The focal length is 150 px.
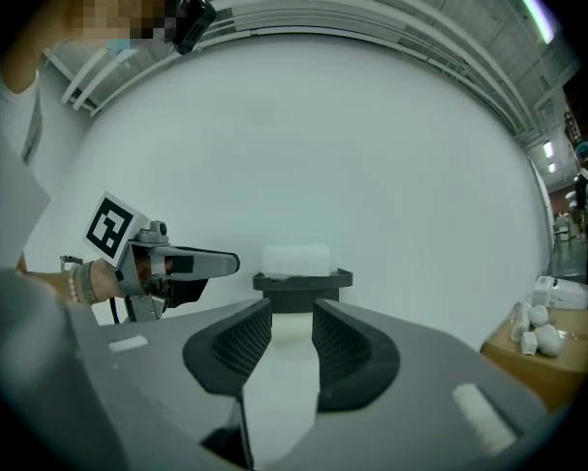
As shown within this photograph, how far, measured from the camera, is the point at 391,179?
34.6cm

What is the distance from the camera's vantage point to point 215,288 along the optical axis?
0.311 meters

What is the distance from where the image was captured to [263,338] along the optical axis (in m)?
0.097

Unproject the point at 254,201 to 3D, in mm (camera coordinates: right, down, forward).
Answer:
(-95, -82, 336)

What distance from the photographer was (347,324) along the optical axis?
68mm

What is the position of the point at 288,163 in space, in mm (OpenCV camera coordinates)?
(-15, -185, 349)

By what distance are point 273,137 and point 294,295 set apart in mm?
411

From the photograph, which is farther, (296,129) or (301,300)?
(296,129)

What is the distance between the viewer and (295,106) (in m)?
0.376

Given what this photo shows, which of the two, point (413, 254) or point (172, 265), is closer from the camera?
point (172, 265)

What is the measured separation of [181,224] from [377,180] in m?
0.527

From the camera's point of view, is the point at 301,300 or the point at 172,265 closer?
the point at 172,265

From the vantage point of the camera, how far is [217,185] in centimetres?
33.8

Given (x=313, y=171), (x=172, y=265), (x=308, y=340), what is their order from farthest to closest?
1. (x=313, y=171)
2. (x=308, y=340)
3. (x=172, y=265)

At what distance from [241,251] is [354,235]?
0.262 meters

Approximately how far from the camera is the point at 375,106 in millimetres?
385

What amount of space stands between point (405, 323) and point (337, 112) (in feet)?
1.797

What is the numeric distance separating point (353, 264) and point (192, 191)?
1.458 ft

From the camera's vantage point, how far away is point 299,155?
0.352m

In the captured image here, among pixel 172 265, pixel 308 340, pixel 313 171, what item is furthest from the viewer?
pixel 313 171

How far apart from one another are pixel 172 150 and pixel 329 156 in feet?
1.590

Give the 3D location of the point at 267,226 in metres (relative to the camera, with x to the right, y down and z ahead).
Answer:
(-0.060, -0.021, 0.329)

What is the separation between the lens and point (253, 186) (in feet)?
1.117
